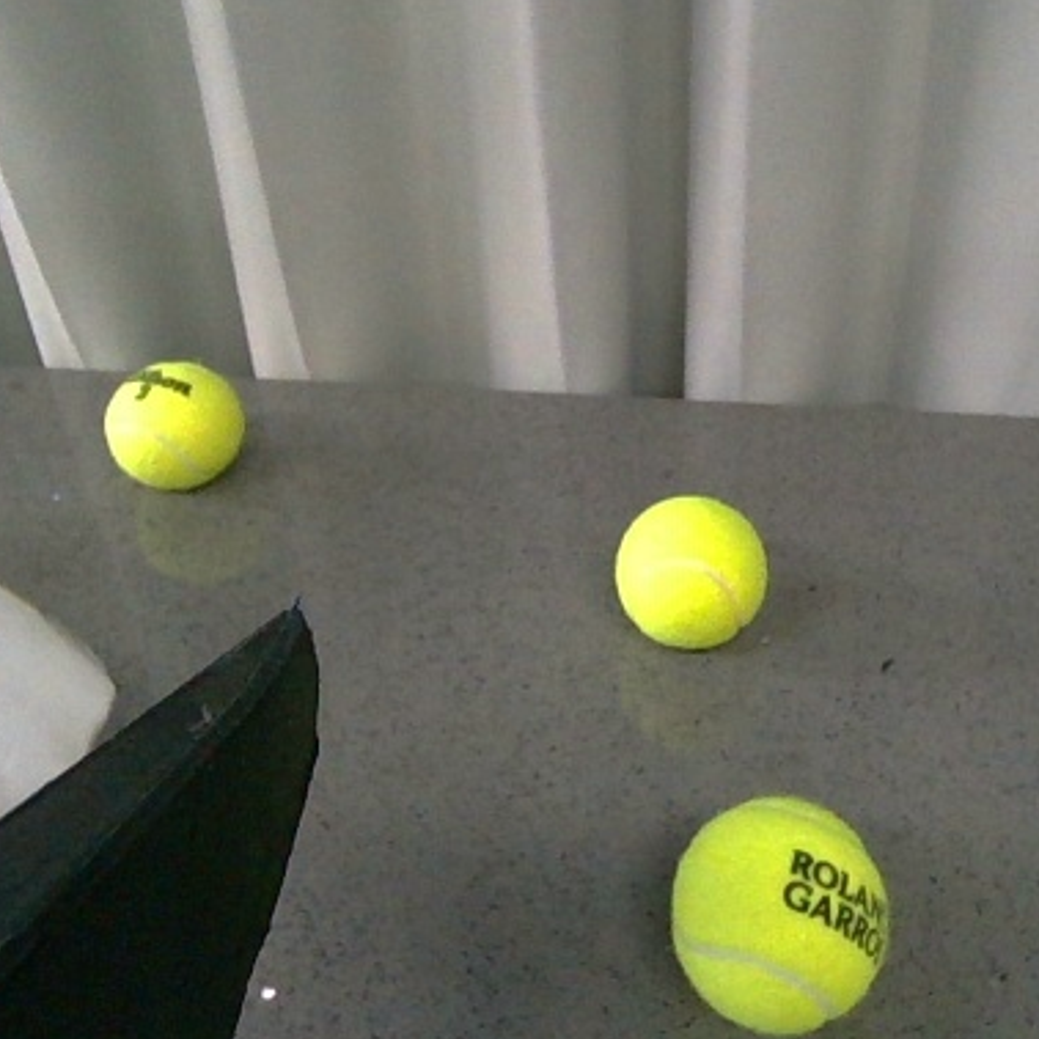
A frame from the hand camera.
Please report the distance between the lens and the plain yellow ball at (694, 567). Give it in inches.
Looks like 18.2 inches.
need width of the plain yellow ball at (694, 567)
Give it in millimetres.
65 millimetres
